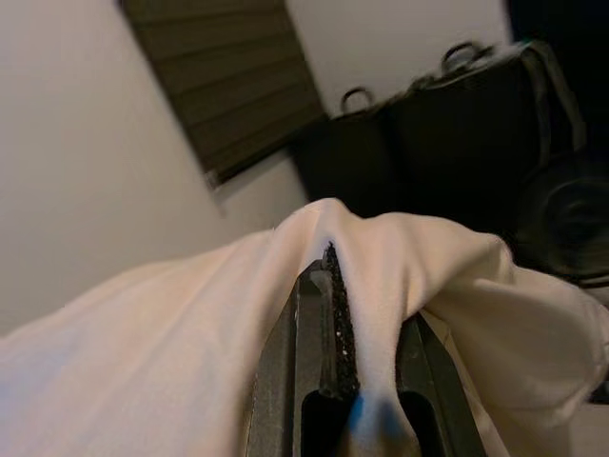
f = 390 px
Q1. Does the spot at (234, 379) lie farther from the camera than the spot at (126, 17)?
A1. No

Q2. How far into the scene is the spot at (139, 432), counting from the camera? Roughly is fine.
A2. That's 3 in.

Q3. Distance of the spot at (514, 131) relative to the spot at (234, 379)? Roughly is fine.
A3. About 41 in, straight-line.

